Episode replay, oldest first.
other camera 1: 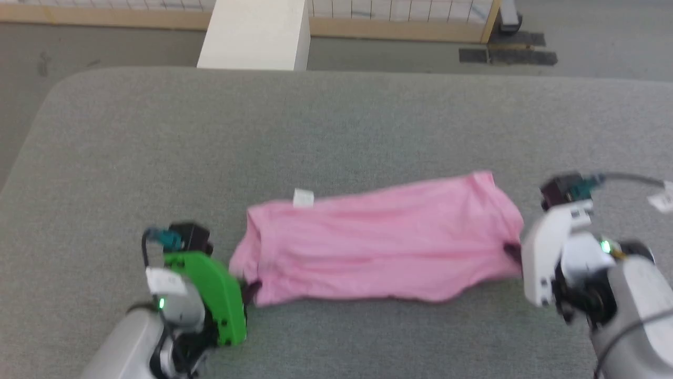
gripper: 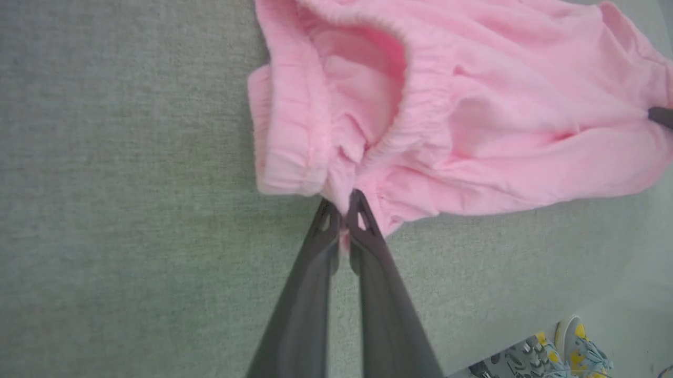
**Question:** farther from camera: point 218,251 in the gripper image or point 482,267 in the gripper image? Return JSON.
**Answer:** {"result": "point 482,267 in the gripper image"}

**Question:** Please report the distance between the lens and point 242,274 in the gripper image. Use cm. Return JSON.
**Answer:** {"result_cm": 12.5}

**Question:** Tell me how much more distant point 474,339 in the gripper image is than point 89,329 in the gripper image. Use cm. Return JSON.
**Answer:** {"result_cm": 8.1}

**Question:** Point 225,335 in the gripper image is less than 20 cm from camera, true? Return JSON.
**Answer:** {"result": true}

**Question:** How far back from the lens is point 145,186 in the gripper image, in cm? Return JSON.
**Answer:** {"result_cm": 10.9}

